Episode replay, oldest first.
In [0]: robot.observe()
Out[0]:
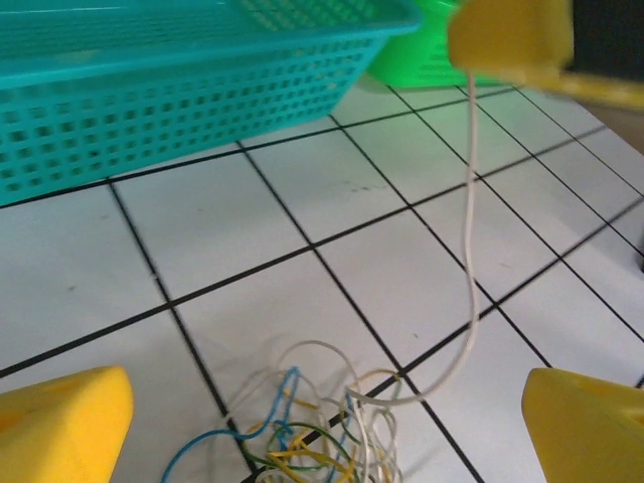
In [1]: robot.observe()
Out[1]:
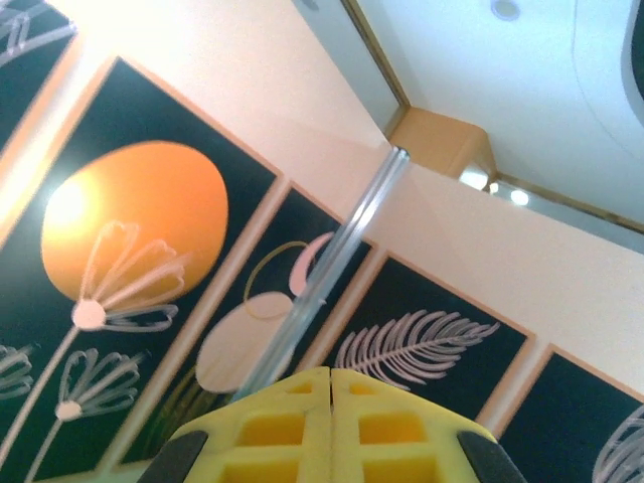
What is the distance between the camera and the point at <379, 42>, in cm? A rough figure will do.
274 cm
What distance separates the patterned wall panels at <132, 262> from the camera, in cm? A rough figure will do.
56 cm
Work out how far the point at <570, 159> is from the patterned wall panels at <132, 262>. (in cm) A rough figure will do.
303 cm
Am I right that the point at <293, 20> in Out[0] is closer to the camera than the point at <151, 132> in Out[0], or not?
no
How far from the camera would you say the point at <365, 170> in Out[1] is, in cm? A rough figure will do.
86 cm
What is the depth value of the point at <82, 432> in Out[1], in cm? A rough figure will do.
63 cm
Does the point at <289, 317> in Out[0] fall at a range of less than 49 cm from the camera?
yes
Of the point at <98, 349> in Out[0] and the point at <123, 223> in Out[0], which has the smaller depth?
the point at <98, 349> in Out[0]
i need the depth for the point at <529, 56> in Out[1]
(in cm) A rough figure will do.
209 cm
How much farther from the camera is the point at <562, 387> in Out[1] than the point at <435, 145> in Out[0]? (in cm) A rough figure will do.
25 cm
